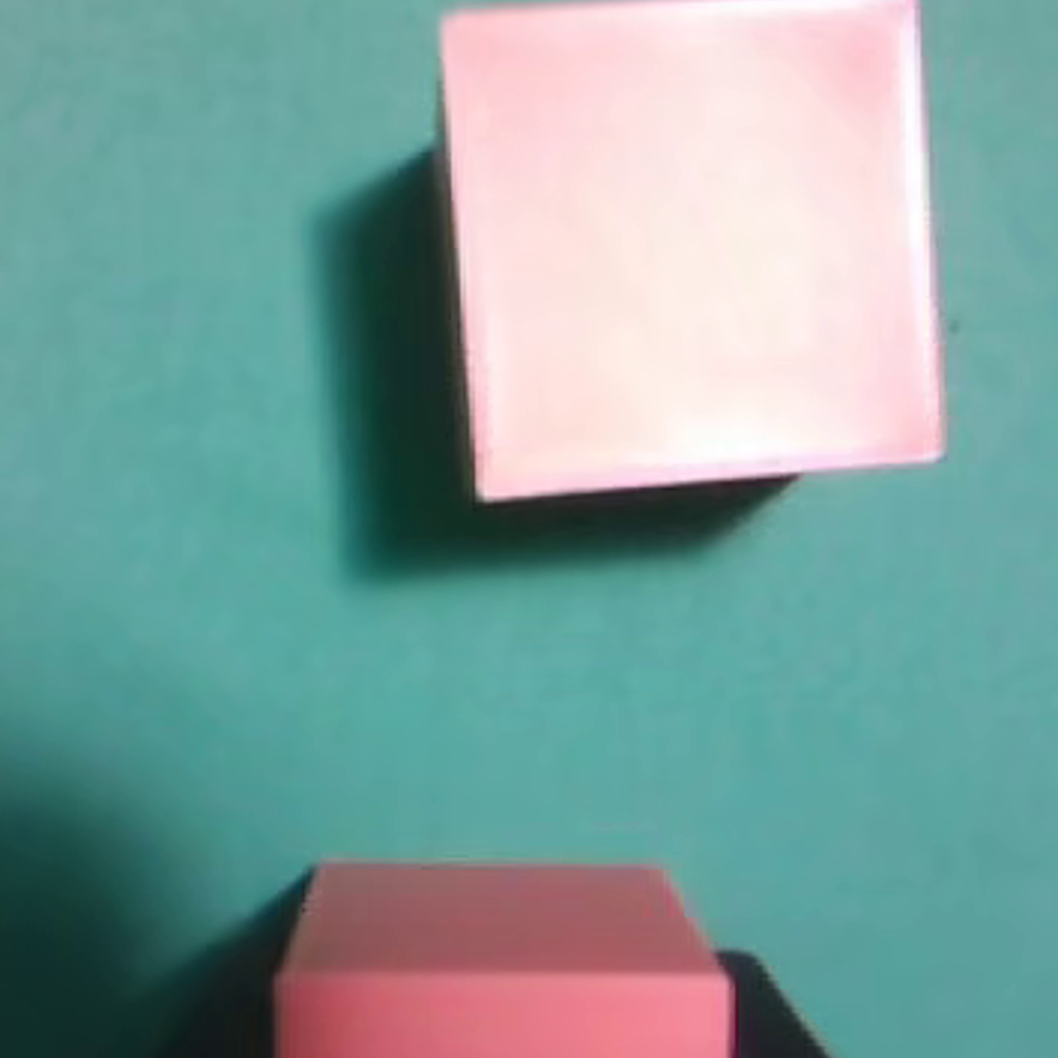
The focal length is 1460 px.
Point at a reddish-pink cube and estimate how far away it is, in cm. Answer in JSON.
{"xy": [688, 192], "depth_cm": 9.4}
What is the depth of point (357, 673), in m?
0.127
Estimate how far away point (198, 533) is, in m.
0.125
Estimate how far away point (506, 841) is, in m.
0.129
